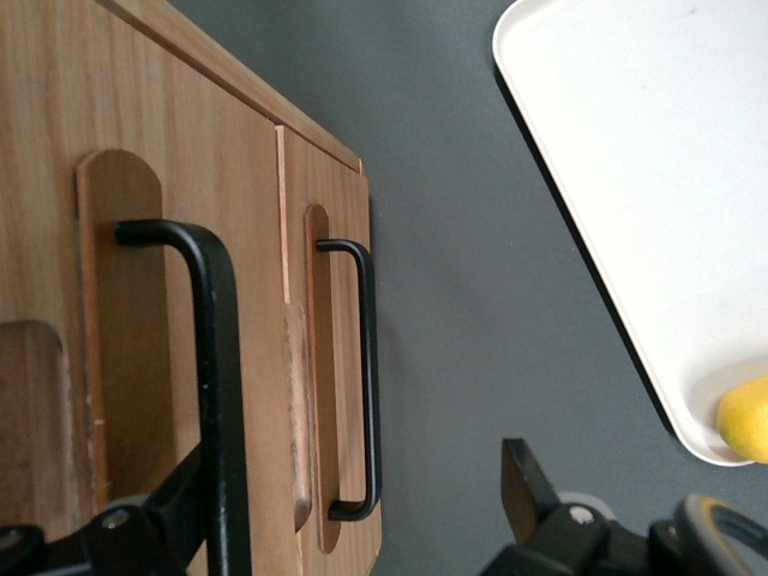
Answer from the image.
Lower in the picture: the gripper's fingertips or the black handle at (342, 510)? the black handle at (342, 510)
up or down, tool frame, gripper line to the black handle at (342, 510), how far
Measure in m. down: 0.097
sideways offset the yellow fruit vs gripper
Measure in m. right: 0.244
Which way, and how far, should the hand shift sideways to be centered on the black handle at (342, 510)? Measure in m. left: 0.019
